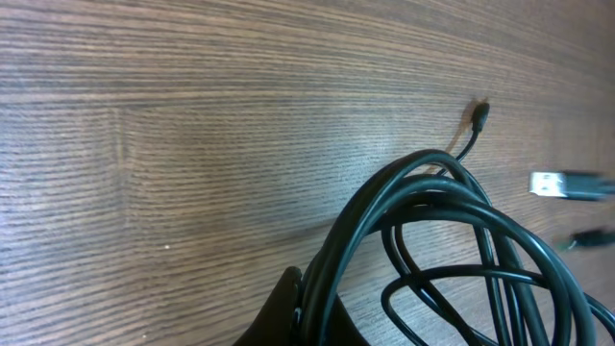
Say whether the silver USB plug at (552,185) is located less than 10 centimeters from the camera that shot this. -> no
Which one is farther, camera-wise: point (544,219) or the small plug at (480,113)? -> Of the pair point (544,219) and the small plug at (480,113), the one farther out is point (544,219).
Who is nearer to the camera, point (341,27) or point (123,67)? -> From the camera's viewpoint, the closer of point (341,27) and point (123,67) is point (123,67).
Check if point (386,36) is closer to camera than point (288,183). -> no
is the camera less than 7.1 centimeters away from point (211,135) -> no
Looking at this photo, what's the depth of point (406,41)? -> Relative to the camera, point (406,41) sits at a depth of 18 centimeters.
